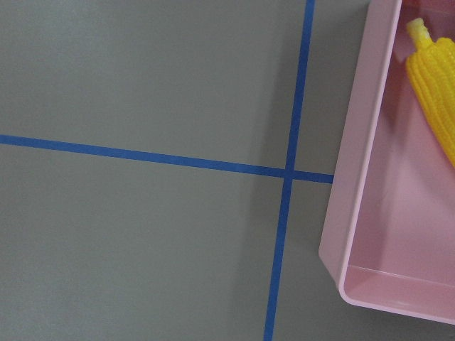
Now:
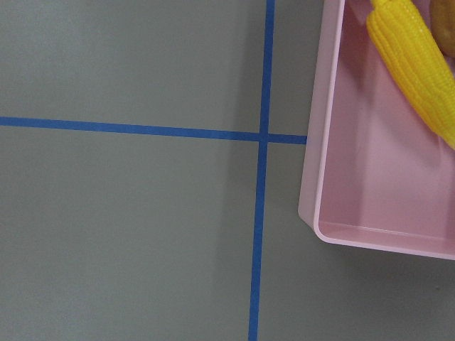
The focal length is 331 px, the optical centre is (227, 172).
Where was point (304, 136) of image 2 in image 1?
[331, 176]
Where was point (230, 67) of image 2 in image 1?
[260, 98]
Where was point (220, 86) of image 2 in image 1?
[248, 118]
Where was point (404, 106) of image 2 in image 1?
[436, 151]
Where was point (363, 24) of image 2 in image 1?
[402, 62]
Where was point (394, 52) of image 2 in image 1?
[433, 99]
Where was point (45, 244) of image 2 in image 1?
[63, 267]
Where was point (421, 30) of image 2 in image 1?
out of view
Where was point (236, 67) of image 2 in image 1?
[266, 99]
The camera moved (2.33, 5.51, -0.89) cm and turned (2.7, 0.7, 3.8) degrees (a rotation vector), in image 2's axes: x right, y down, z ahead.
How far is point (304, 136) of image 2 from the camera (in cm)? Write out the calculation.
Same point in image 1: (331, 176)
Lens distortion: small
Without the rotation = (331, 176) rotated by (-2.7, -0.7, -3.8) degrees = (327, 185)
Shift in y = 185 - 136 = 49 px
Pixels from centre = 185 - 172 = 13 px
Depth = (focal length * move down - pixels from centre * move ahead) / shift = (331 * 5.51 - 13 * (-0.89)) / 49 = (1823.81 - (-11.57)) / 49 = 1835.38 / 49 = 37.5 cm
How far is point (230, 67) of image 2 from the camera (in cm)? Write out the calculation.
Same point in image 1: (260, 98)
Lens distortion: small
Without the rotation = (260, 98) rotated by (-2.7, -0.7, -3.8) degrees = (251, 112)
Shift in y = 112 - 67 = 45 px
Pixels from centre = 112 - 172 = -60 px
Depth = (focal length * move down - pixels from centre * move ahead) / shift = (331 * 5.51 - (-60) * (-0.89)) / 45 = (1823.81 - 53.4) / 45 = 1770.41 / 45 = 39.3 cm
